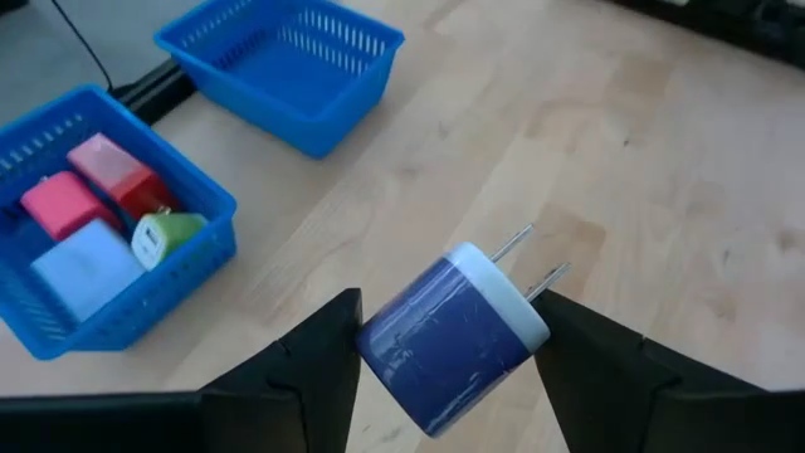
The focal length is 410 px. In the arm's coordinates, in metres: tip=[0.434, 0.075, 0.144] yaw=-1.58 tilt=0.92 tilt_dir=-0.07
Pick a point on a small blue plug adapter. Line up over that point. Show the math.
Small blue plug adapter: pixel (447, 340)
Where the gripper would land: (443, 302)
Gap right in the picture ≈ -0.003 m
Gap up in the picture ≈ -0.018 m
Picture right, in the arm's axes = (cos(yaw), sin(yaw)) = (cos(-1.58), sin(-1.58)) = (-0.009, -1.000)
Picture up, in the arm's axes = (-sin(yaw), cos(yaw)) = (1.000, -0.009)
Move = gap right × picture right + gap up × picture up = -0.003 × (-0.009, -1.000) + (-0.018) × (1.000, -0.009) = (-0.018, 0.003) m
Target = tip + move = (0.434, 0.075) + (-0.018, 0.003) = (0.416, 0.078) m
Distance to move = √((-0.018)² + 0.003²) = 0.018 m
Lined up already (within 0.02 m)? 0.018 < 0.02, so yes
